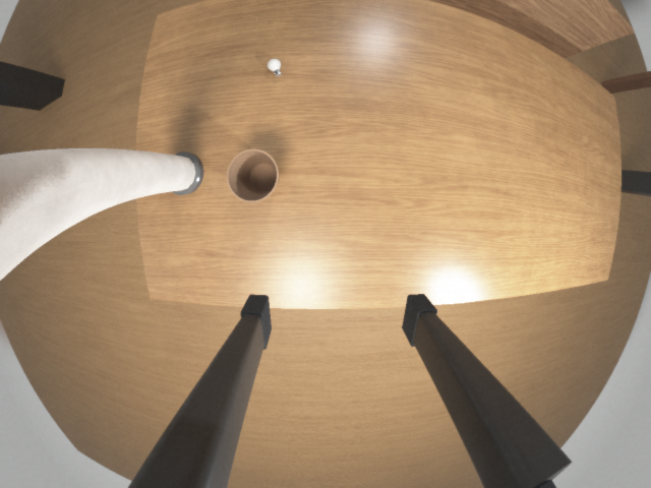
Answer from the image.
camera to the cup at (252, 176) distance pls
46.8 centimetres or so.

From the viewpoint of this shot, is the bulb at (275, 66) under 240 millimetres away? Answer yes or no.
No

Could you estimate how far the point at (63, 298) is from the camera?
It's roughly 119.2 centimetres from the lens.

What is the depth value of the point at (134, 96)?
Estimated at 93.7 centimetres.

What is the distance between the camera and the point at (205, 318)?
I'd say 121.7 centimetres.

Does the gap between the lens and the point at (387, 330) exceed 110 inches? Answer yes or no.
No

